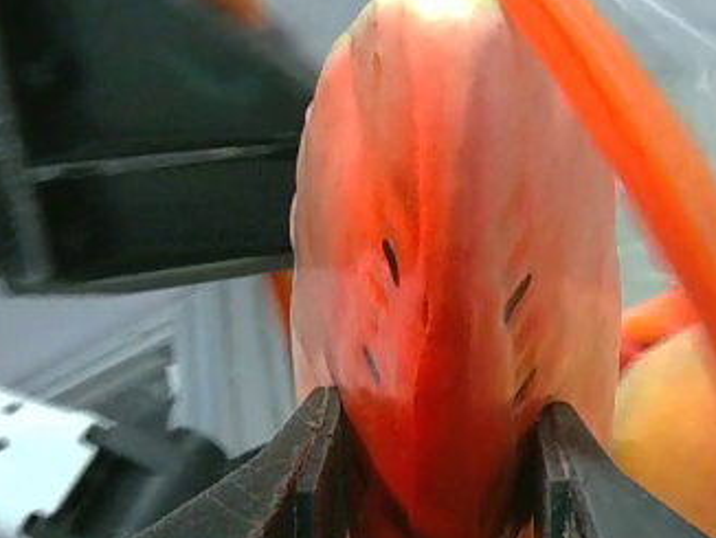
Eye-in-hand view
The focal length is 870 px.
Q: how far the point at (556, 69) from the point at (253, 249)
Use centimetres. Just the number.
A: 8.6
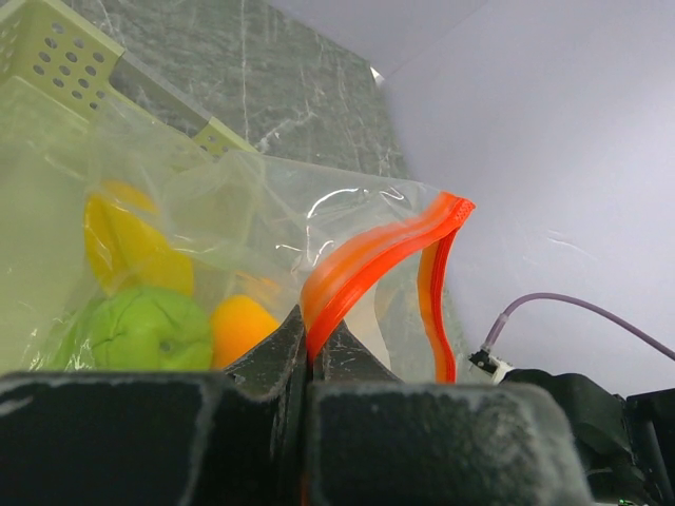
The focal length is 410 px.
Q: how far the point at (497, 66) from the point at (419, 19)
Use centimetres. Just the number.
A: 17.2
